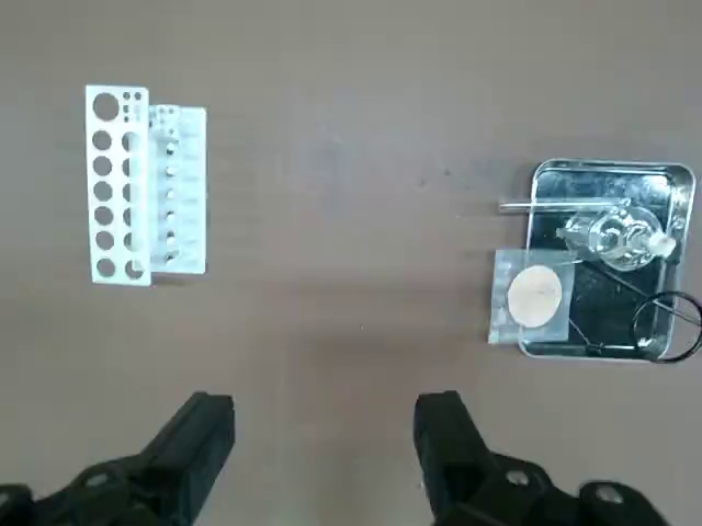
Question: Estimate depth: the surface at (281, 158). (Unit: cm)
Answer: Approximately 56.0 centimetres

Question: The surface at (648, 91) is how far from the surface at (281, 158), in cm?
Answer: Approximately 47.8 centimetres

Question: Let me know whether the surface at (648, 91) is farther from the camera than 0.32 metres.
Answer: Yes

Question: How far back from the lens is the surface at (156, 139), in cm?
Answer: Approximately 54.7 centimetres

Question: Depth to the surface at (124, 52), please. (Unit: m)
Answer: Approximately 0.545 metres

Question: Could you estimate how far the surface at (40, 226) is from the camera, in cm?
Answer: Approximately 58.1 centimetres

